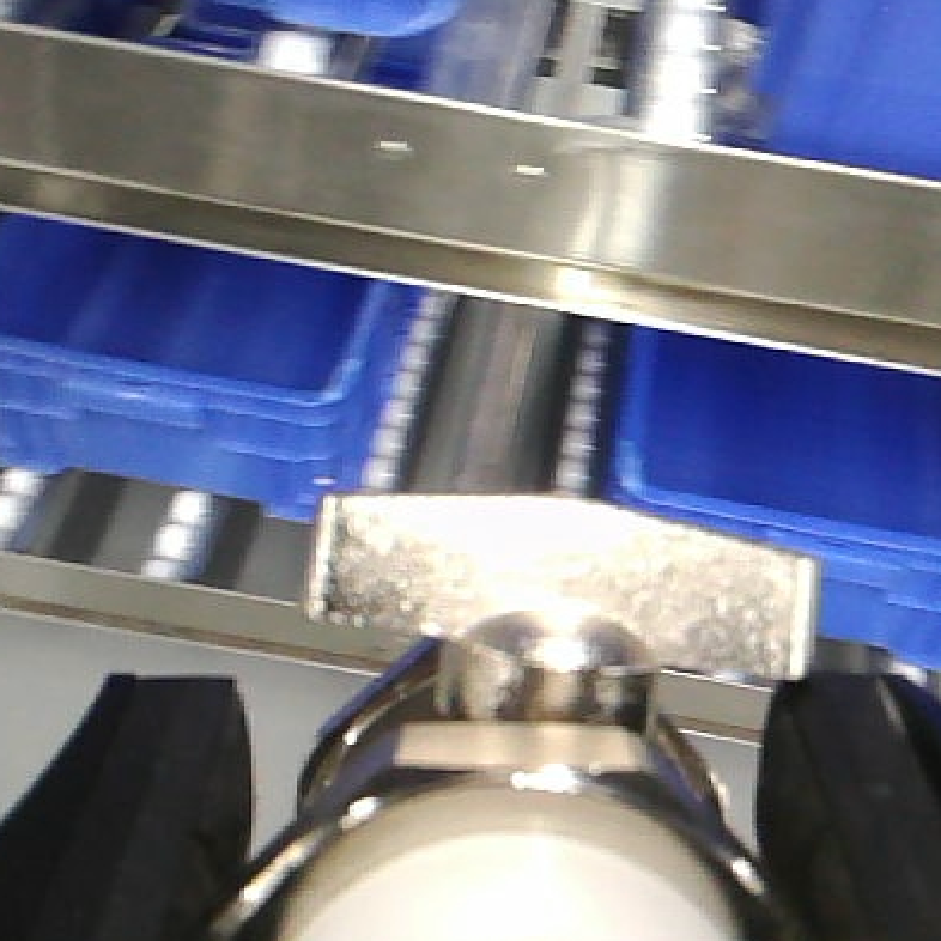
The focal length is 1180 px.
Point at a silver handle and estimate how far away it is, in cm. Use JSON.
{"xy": [559, 585], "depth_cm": 9.9}
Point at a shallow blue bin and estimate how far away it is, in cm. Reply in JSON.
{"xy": [841, 465], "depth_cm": 101.0}
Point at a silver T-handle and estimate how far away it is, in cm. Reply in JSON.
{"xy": [535, 884], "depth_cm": 8.9}
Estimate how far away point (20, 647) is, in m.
1.275
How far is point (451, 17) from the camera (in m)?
0.485
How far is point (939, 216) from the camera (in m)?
0.479
